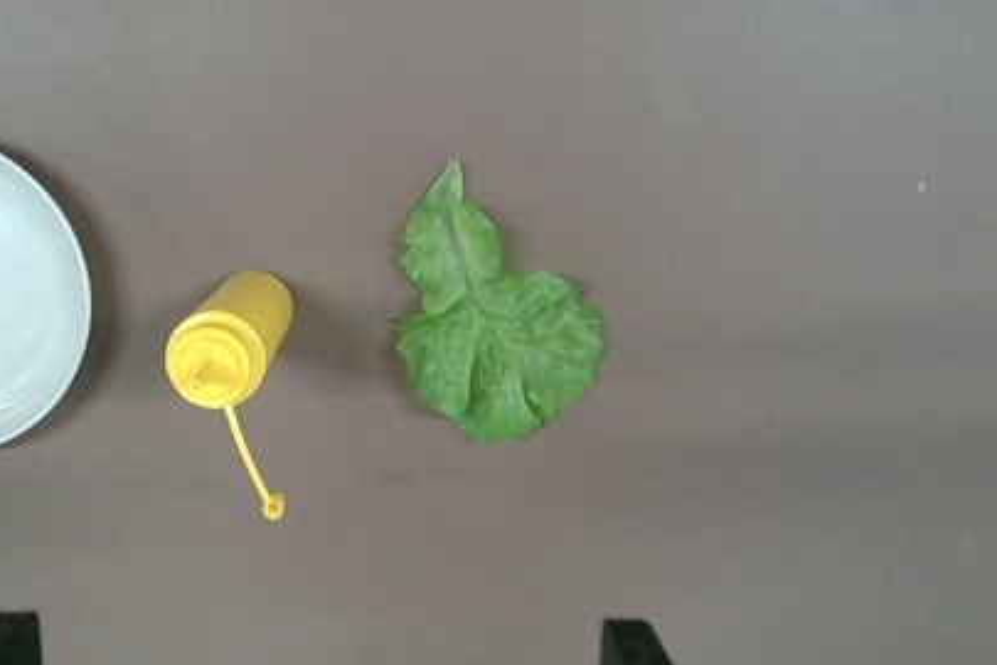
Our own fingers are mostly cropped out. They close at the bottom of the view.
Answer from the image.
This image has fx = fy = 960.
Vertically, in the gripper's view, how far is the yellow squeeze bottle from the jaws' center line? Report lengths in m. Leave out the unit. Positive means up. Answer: 0.004
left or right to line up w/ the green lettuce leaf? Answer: right
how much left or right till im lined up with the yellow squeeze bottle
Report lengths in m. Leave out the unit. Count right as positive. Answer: -0.063
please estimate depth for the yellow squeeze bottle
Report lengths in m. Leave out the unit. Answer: 0.438
